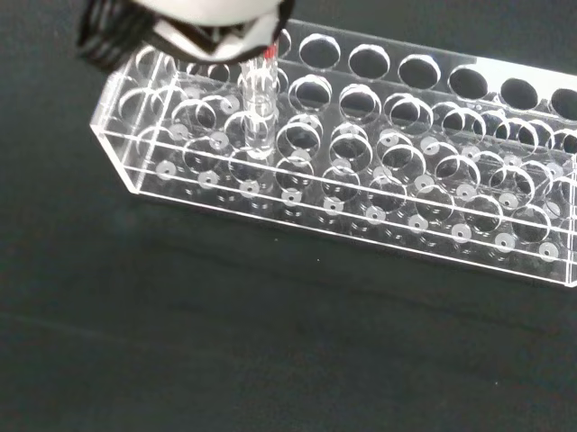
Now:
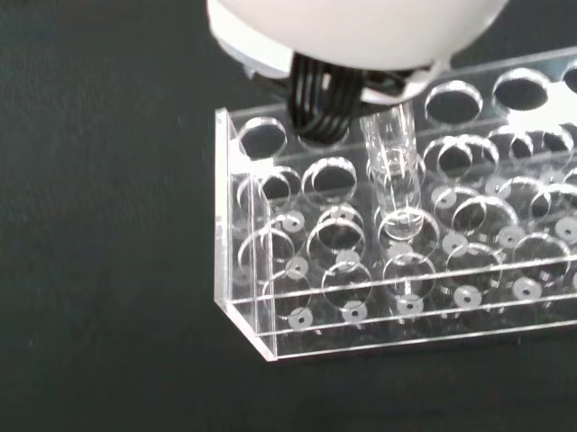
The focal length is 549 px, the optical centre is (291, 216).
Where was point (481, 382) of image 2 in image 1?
[245, 250]
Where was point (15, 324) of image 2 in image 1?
out of view
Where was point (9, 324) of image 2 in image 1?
out of view
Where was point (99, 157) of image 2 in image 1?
out of view
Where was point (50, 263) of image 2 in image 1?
out of view
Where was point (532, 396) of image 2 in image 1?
[275, 268]
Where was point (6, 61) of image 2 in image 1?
out of view
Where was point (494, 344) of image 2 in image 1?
[266, 227]
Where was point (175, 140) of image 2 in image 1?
out of view
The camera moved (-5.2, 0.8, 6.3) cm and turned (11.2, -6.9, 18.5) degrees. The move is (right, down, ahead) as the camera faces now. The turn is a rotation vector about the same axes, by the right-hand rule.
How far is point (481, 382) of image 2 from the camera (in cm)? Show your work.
In image 1: (245, 250)
Lens distortion: small
With the camera's turn undone = (245, 250) rotated by (-11.2, 6.9, -18.5) degrees = (341, 361)
Parallax in x = 341 − 481 = -140 px
Pixels from centre = 341 − 291 = 50 px
Depth = (focal length × move right − pixels from centre × move ahead) / parallax = (549 × (-5.2) − 50 × 6.3) / (-140) = (-2854.8 − 315) / (-140) = -3169.8 / (-140) = 22.6 cm
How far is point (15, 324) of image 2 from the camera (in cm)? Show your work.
In image 1: out of view, so can't triangulate
Depth by eye ≈ 28.7 cm
